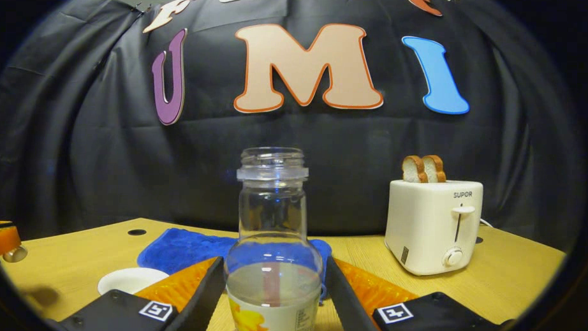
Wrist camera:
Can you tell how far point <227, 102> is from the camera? 504 millimetres
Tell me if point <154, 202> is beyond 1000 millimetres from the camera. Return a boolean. false
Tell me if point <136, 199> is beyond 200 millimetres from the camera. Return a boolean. true
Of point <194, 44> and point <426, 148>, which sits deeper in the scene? point <194, 44>
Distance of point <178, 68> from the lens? 417 millimetres
